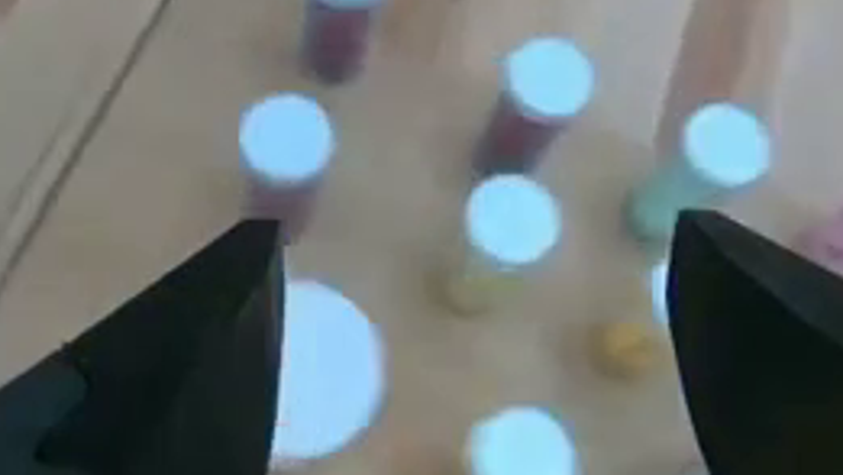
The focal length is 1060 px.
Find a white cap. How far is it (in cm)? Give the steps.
Position in the image: (285, 127)
Edges: (240, 138), (334, 138)
Size in the image = 334 - 240 = 94 px
Physical size: about 2.6 cm
Depth = focal length * physical size / size in the image = 1060 * 2.6 / 94 = 29.3 cm
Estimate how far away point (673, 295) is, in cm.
10.2
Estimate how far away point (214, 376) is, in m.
0.077
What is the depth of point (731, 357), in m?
0.089
